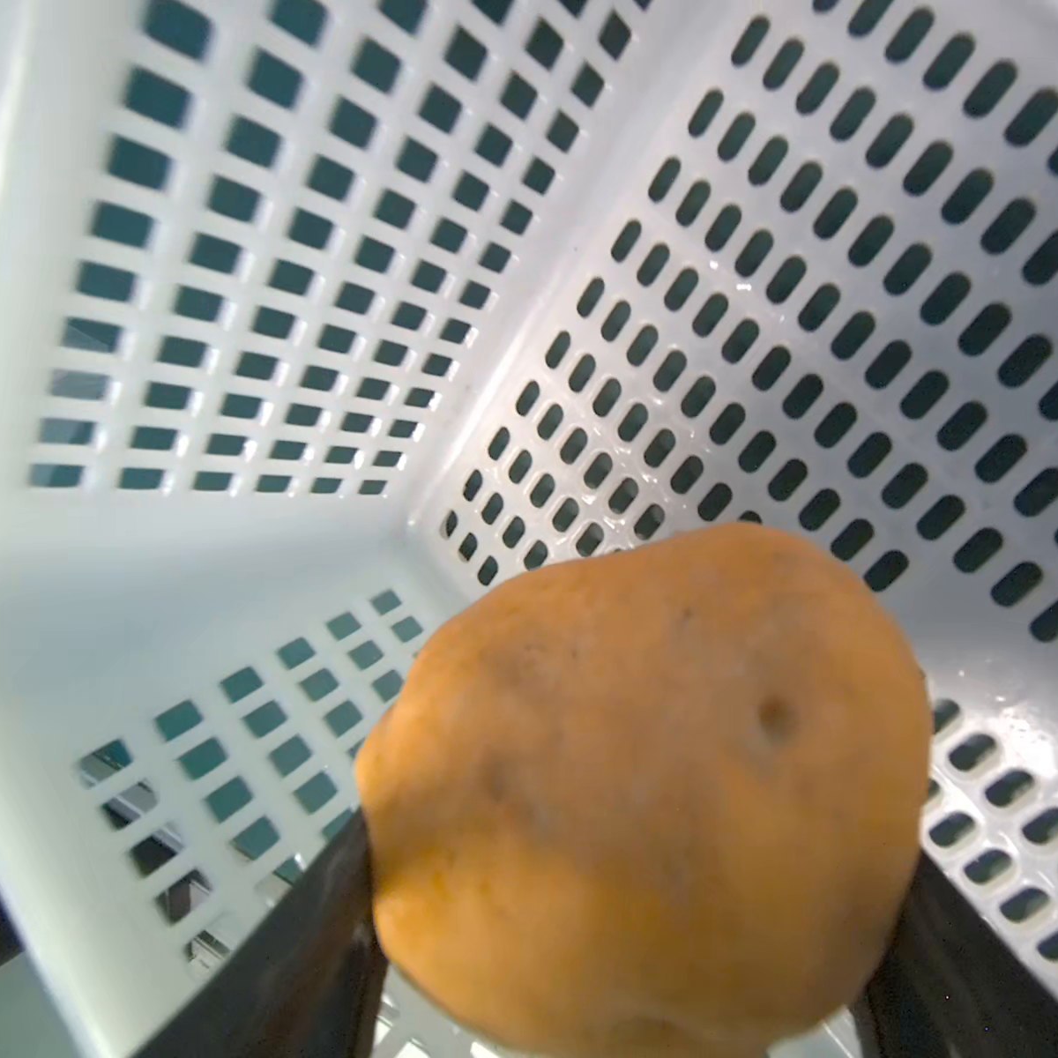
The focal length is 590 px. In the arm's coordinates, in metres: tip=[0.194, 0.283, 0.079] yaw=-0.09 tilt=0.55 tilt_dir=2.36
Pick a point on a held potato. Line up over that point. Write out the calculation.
Held potato: pixel (646, 779)
Spot straight below the gripper: (606, 842)
Offset right in the picture ≈ 0.013 m
Offset up in the picture ≈ 0.023 m
Picture right, in the arm's axes = (cos(yaw), sin(yaw)) = (cos(-0.09), sin(-0.09)) = (0.996, -0.090)
Picture up, in the arm's axes = (-sin(yaw), cos(yaw)) = (0.090, 0.996)
Move = offset right * picture right + offset up * picture up = 0.013 * (0.996, -0.090) + 0.023 * (0.090, 0.996) = (0.015, 0.022) m
New position = tip + move = (0.194, 0.283) + (0.015, 0.022) = (0.209, 0.305) m
Distance to move = sqrt(0.015^2 + 0.022^2) = 0.027 m
Lined up to begin with (within 0.02 m)? 0.027 >= 0.02, so no
